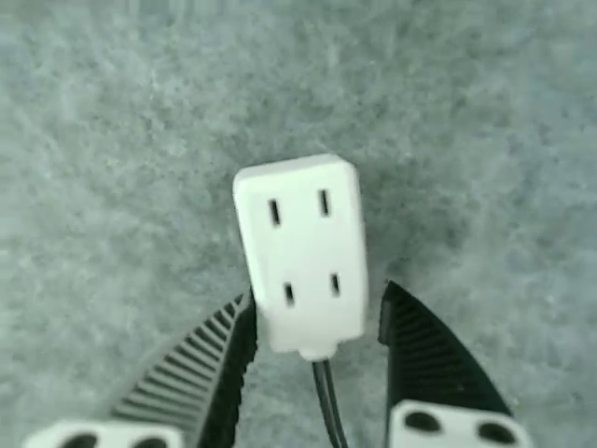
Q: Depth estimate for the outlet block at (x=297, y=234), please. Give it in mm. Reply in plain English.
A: The outlet block at (x=297, y=234) lies at roughly 100 millimeters from the camera.
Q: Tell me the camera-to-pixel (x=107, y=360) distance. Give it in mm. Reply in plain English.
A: From where the picture was taken, pixel (x=107, y=360) is about 132 millimeters away.
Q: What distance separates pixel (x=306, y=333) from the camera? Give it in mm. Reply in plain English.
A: The distance from the camera to pixel (x=306, y=333) is 109 millimeters.
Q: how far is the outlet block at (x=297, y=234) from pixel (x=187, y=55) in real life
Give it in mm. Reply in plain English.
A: As the crow flies, pixel (x=187, y=55) to the outlet block at (x=297, y=234) is 52 millimeters.
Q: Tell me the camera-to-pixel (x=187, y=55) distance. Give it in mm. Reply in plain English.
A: Pixel (x=187, y=55) is at a depth of 105 millimeters.
